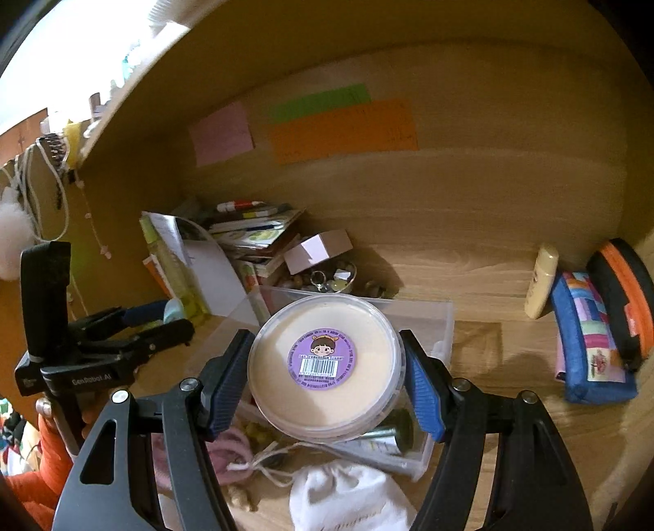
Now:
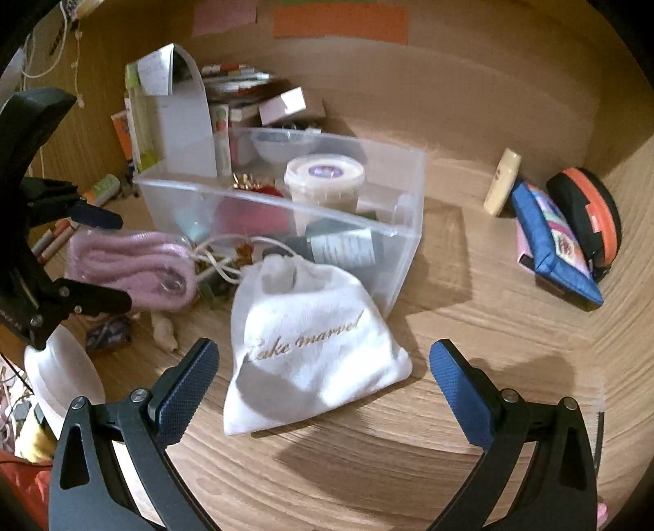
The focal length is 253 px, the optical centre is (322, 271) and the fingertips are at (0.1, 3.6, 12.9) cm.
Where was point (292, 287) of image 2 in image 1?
[332, 489]
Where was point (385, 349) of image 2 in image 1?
[403, 520]
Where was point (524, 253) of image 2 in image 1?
[561, 371]
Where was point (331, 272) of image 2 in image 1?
[363, 472]
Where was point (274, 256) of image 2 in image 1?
[316, 469]
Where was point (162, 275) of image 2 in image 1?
[226, 455]
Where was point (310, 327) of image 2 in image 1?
[345, 519]
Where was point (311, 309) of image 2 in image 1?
[345, 509]
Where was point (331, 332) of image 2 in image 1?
[360, 518]
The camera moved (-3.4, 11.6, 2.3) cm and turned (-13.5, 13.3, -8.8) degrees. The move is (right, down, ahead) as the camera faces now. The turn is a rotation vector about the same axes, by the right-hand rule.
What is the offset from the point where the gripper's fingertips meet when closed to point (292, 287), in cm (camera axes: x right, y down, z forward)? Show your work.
In image 1: (332, 489)
Lens distortion: too large to triangulate
Depth by eye: about 13.5 cm
Right of the camera = (x - centre x) * depth / focal length = (292 - 322) * 13.5 / 253 = -1.6 cm
Down from the camera = (y - centre y) * depth / focal length = (287 - 271) * 13.5 / 253 = 0.9 cm
From the fingertips = (right, down, depth) - fingertips = (-1.6, 0.9, 13.5) - (0.1, 3.6, 12.9) = (-1.7, -2.7, 0.6) cm
If I closed now, would that point be between the fingertips? no
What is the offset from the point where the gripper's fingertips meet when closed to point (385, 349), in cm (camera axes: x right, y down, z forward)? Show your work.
In image 1: (403, 520)
Lens distortion: too large to triangulate
Depth by eye: about 13.7 cm
Right of the camera: about 3.6 cm
Down from the camera: about 4.5 cm
From the fingertips = (right, down, depth) - fingertips = (3.6, 4.5, 13.7) - (0.1, 3.6, 12.9) = (3.5, 0.9, 0.8) cm
If I closed now, would that point be between the fingertips? maybe
